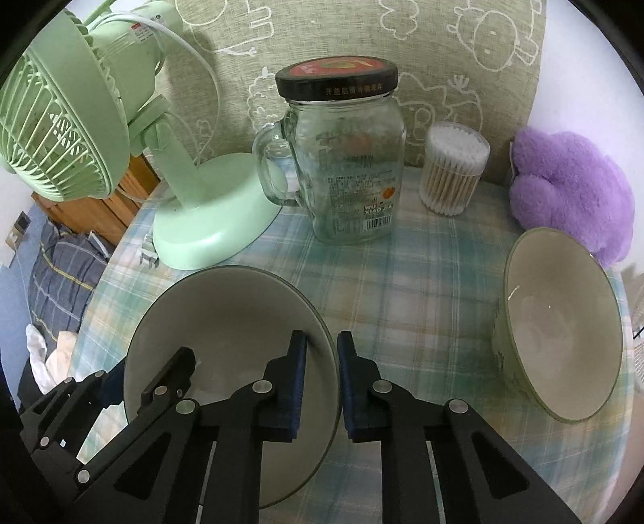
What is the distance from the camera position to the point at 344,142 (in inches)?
4.88

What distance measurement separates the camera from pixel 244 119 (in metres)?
0.249

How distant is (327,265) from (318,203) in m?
0.054

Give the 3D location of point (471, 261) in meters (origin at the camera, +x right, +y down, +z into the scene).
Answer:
(0.129, -0.012, 0.184)

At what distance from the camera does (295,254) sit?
0.211 m

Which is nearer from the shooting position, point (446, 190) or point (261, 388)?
point (261, 388)

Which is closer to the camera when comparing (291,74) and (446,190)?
(291,74)

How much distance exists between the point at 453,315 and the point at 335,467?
0.137m

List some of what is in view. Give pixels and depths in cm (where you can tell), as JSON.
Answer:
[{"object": "lidded glass jar", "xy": [350, 169]}, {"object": "plaid tablecloth", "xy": [401, 290], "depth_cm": 18.2}, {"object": "green fan", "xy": [209, 218], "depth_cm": 22.4}, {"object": "purple plush", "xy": [571, 189]}]

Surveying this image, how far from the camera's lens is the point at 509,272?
105mm

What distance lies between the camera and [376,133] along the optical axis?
121 millimetres

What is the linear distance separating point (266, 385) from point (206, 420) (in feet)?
0.080

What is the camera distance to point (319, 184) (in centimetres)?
15.1

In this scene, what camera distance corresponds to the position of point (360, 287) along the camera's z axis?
0.188 meters

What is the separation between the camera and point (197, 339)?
14.0 cm

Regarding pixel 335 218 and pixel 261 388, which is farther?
pixel 335 218

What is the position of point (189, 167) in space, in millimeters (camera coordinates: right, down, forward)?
(-130, -108, 206)

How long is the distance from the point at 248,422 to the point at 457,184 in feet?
0.709
